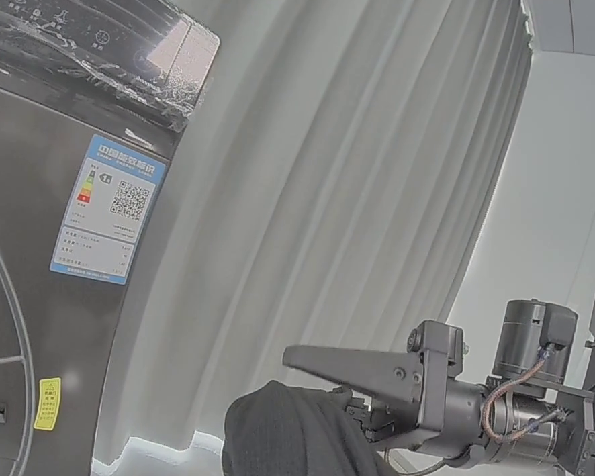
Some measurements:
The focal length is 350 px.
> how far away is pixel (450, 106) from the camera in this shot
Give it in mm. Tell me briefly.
The depth of pixel (450, 106) is 1464 millimetres.
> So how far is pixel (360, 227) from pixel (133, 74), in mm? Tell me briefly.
distance from pixel (360, 227) to pixel (133, 74) is roughly 1058 millimetres
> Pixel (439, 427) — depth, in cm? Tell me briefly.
Pixel (439, 427) appears at a camera distance of 15.6 centimetres.
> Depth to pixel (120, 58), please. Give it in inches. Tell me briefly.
Pixel (120, 58) lies at roughly 9.6 inches from the camera.
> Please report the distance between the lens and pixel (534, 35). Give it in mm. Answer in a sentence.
The estimated depth of pixel (534, 35) from the camera is 2177 millimetres.
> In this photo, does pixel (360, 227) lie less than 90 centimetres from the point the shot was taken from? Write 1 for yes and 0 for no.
0
